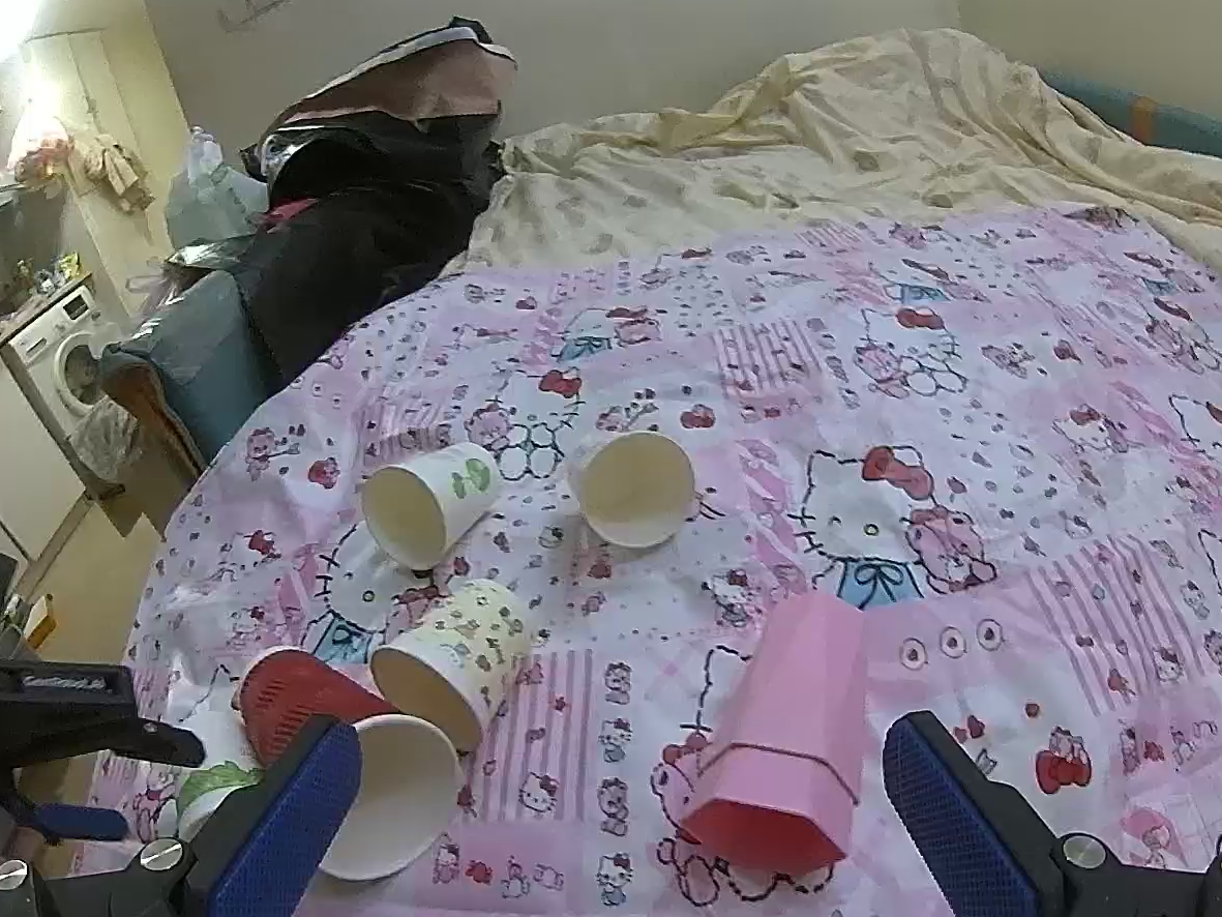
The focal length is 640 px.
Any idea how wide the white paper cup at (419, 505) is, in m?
0.062
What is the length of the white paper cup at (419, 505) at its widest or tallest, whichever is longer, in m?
0.094
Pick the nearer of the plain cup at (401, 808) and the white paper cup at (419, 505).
plain cup
